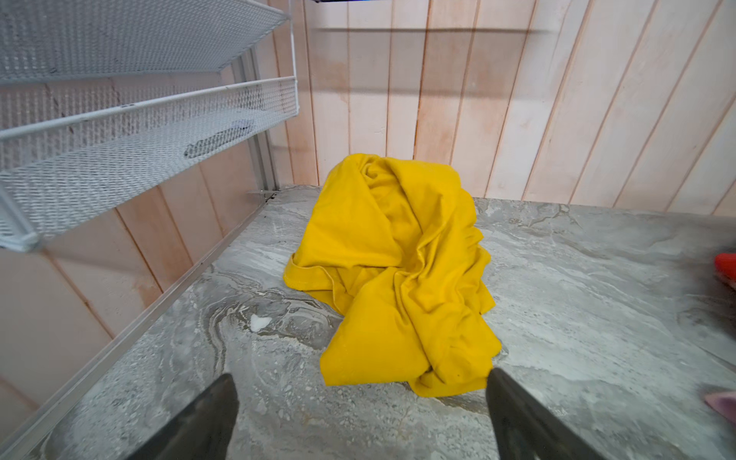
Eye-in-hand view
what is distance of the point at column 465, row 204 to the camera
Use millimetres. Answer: 239 millimetres.
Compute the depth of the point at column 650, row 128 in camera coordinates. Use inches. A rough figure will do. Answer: Somewhere near 15 inches.
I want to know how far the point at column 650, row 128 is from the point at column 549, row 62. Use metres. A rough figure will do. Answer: Roughly 0.18 metres.
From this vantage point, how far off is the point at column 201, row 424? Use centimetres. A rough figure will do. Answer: That's 7 centimetres.
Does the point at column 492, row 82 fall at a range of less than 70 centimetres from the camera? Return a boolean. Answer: true
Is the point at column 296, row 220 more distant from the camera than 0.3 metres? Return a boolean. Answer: true
